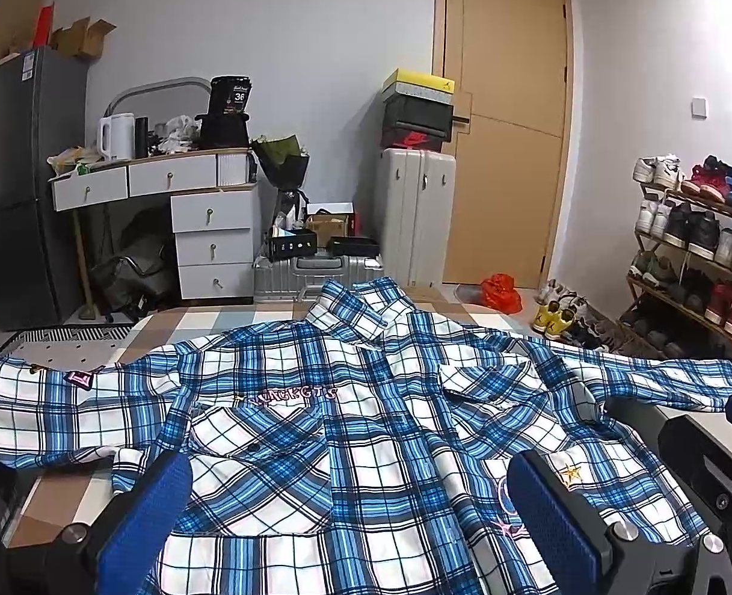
- please estimate depth for the large blue-and-white plaid shirt at pixel x=349, y=479
Round it.
- 0.3 meters
- Give me the range from the camera to point x=498, y=440. Round it.
- 0.3 meters
- How far does the camera sit from the closed door at pixel x=506, y=118? Round it.
- 1.7 meters
- What's the camera depth reading for point x=526, y=292? Round it.
- 2.1 meters
